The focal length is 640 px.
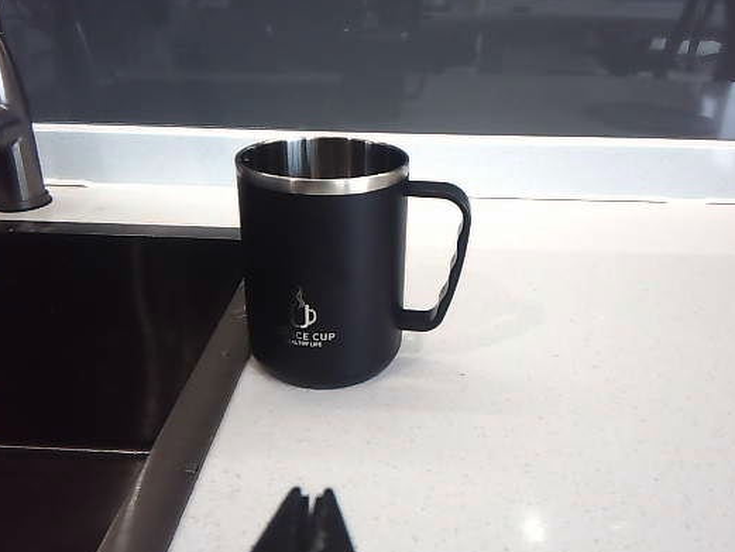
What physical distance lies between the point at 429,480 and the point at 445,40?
1.389 ft

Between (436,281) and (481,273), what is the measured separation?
36 millimetres

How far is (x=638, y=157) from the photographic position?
0.584 m

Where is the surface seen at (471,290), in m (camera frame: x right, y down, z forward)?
(0.070, 0.009, 0.426)

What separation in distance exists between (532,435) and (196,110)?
17.86 inches

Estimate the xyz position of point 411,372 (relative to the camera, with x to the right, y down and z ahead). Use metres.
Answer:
(0.023, 0.050, 0.337)

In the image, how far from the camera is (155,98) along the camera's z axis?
23.68 inches

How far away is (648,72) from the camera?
1.869 ft

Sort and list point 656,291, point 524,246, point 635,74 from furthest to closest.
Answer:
point 635,74 > point 524,246 > point 656,291

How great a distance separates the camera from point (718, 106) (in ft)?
1.896

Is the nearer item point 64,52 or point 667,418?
point 667,418

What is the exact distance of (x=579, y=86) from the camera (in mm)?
578

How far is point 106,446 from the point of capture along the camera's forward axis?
326 mm

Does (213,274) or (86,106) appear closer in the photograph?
(213,274)

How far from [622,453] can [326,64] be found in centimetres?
43.0

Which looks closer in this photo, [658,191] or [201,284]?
[201,284]

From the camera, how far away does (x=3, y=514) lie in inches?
10.26

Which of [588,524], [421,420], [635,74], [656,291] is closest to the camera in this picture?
[588,524]

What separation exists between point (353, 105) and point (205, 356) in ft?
1.096

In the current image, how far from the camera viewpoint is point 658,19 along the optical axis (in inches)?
21.64

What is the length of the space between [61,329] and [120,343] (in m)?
0.052

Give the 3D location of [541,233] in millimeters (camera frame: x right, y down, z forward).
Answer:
(141, -34, 519)

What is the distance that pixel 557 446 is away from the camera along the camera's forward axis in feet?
0.934
